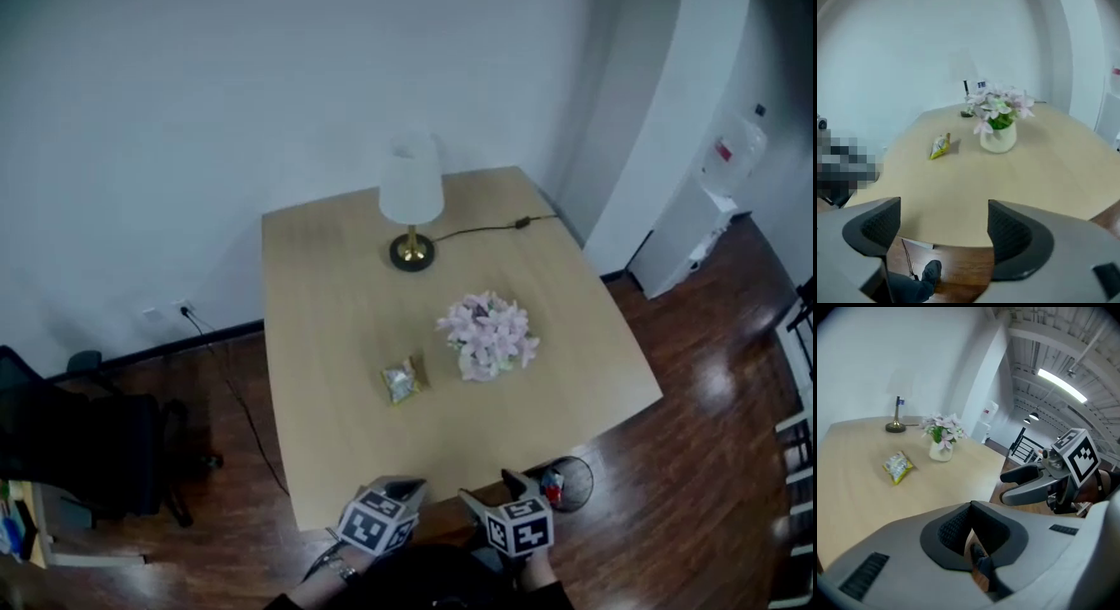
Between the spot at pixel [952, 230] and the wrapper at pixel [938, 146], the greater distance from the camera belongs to the wrapper at pixel [938, 146].
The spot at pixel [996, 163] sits 31 cm from the camera.
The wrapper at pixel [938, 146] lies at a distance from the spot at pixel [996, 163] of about 18 cm.
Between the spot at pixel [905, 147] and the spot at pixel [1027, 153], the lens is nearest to the spot at pixel [1027, 153].
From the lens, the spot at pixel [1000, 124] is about 29 cm away.
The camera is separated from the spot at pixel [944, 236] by 17 cm.
